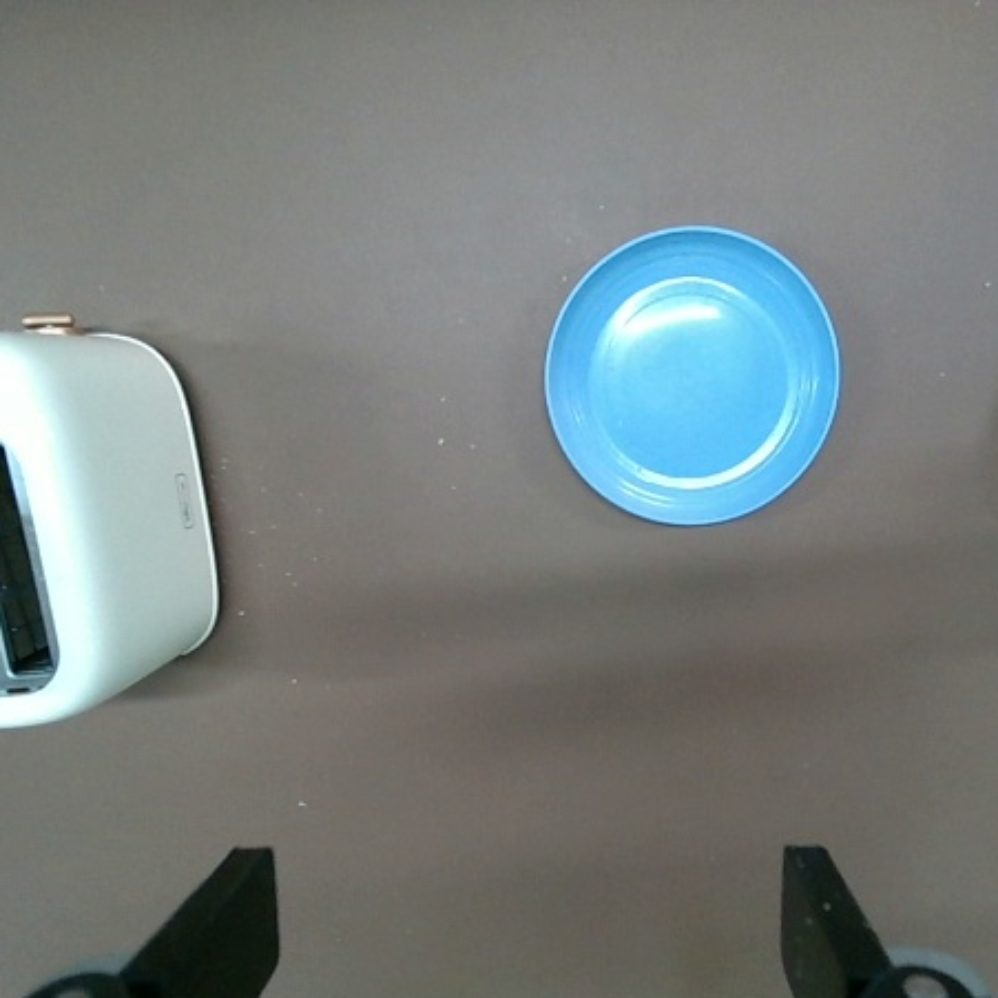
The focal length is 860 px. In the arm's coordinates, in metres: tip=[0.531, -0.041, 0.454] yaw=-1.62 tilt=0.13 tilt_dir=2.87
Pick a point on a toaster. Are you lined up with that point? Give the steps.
Toaster: at (96, 490)
Where the gripper would land: (590, 488)
Offset right in the picture ≈ -0.276 m
Offset up in the picture ≈ 0.025 m
Picture right, in the arm's axes = (cos(yaw), sin(yaw)) = (cos(-1.62), sin(-1.62)) = (-0.049, -0.999)
Picture up, in the arm's axes = (-sin(yaw), cos(yaw)) = (0.999, -0.049)
Move = offset right * picture right + offset up * picture up = -0.276 * (-0.049, -0.999) + 0.025 * (0.999, -0.049) = (0.038, 0.274) m
New position = tip + move = (0.531, -0.041) + (0.038, 0.274) = (0.569, 0.233) m
Distance to move = sqrt(0.038^2 + 0.274^2) = 0.277 m
Lined up (within 0.02 m)? 0.277 >= 0.02, so no
